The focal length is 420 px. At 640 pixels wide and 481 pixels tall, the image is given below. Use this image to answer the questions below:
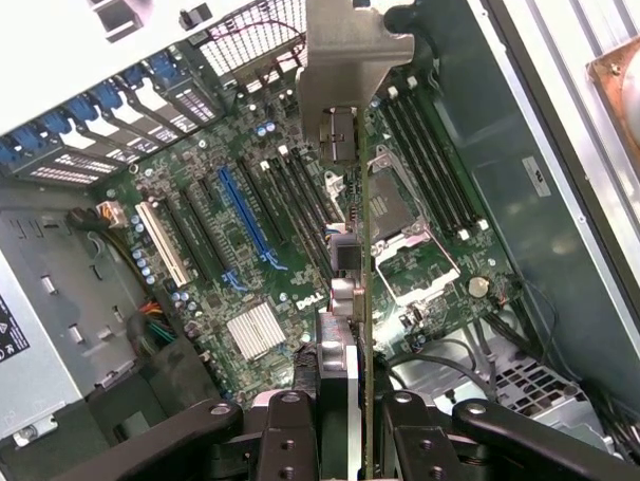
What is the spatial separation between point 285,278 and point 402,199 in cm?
13.5

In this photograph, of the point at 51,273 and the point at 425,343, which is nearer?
the point at 51,273

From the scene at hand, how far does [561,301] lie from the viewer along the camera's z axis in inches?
13.42

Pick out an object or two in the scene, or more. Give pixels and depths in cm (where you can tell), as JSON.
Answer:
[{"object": "small ribbed silver heatsink", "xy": [257, 329], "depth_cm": 39.9}, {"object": "gpu", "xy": [354, 289]}, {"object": "green motherboard", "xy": [210, 246], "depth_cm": 39.8}]

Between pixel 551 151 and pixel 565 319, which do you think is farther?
pixel 565 319

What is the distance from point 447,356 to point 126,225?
33.6cm

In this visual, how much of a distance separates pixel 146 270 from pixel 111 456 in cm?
33.1

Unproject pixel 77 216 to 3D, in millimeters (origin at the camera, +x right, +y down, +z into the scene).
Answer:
(-198, -20, 338)

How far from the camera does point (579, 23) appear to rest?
41.1 cm

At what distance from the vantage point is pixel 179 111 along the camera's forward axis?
0.336 metres

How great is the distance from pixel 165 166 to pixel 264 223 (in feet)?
0.359

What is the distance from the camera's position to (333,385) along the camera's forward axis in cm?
12.7

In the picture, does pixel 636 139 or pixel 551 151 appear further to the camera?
pixel 636 139

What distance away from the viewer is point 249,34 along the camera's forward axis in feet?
0.983

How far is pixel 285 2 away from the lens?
273mm

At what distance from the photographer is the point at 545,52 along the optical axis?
16.24 inches

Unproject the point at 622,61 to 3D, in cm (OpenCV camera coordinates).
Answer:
(29.9, -17.6, 40.6)

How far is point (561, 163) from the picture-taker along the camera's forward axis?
25.0cm
